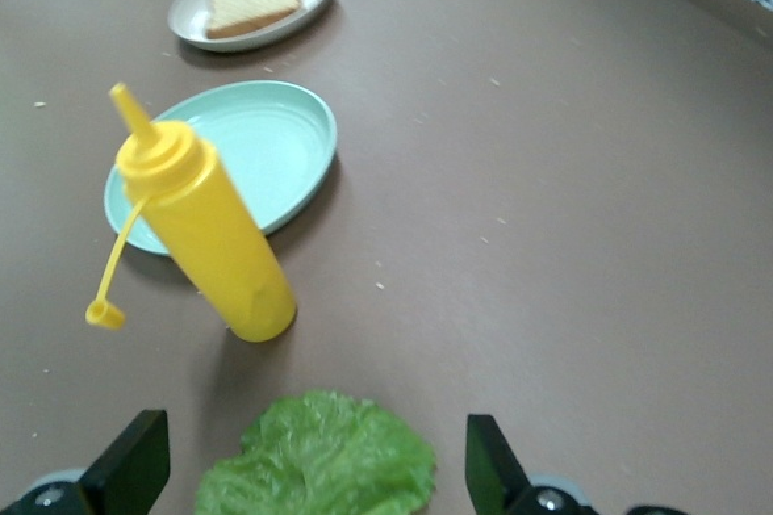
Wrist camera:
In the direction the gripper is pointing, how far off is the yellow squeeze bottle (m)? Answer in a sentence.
The forward offset of the yellow squeeze bottle from the gripper's fingertips along the tool axis is 0.071 meters.

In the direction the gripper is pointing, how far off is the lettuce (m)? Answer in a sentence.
The forward offset of the lettuce from the gripper's fingertips along the tool axis is 0.086 meters.

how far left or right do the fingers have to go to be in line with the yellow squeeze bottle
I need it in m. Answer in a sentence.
To line the gripper up with the yellow squeeze bottle, it needs to move 0.067 meters to the left.

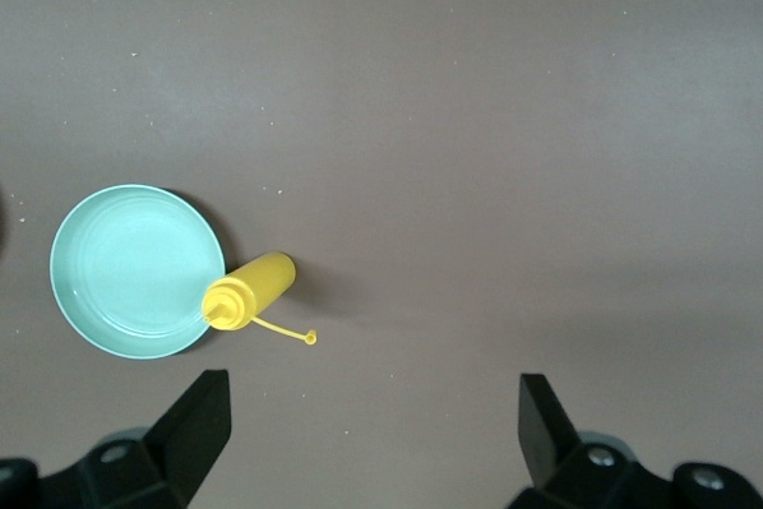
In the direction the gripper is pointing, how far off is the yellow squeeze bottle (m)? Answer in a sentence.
The forward offset of the yellow squeeze bottle from the gripper's fingertips along the tool axis is 0.251 meters.

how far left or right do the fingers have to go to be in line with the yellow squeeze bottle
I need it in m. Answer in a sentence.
To line the gripper up with the yellow squeeze bottle, it needs to move 0.135 meters to the left.

